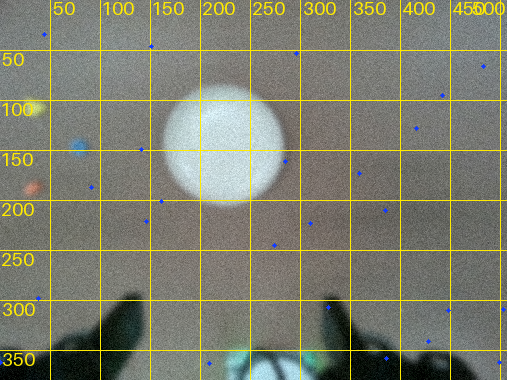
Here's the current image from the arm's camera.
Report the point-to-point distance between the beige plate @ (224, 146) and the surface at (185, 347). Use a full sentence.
distance from the beige plate @ (224, 146) to the surface at (185, 347) is roughly 45.8 cm
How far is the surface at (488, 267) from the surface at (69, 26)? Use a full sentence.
The straight-line distance between the surface at (488, 267) and the surface at (69, 26) is 84.8 cm.
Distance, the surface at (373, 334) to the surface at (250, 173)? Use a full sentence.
A string stretched from the surface at (373, 334) to the surface at (250, 173) would measure 43.0 cm.
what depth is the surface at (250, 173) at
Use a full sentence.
The distance between the lens and the surface at (250, 173) is 54.1 cm.
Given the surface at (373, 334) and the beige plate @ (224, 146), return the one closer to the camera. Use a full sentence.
In this photo, of the surface at (373, 334) and the beige plate @ (224, 146), the one closer to the camera is the beige plate @ (224, 146).
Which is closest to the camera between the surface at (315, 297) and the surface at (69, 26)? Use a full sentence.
Of the surface at (315, 297) and the surface at (69, 26), nearest the camera position is the surface at (69, 26).
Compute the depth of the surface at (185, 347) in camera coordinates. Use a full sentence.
The camera depth at the surface at (185, 347) is 67.3 cm.
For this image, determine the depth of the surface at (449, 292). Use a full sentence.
The surface at (449, 292) lies at roughly 59.6 cm from the camera.
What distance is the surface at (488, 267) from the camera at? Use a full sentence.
From where the picture was taken, the surface at (488, 267) is about 57.6 cm away.
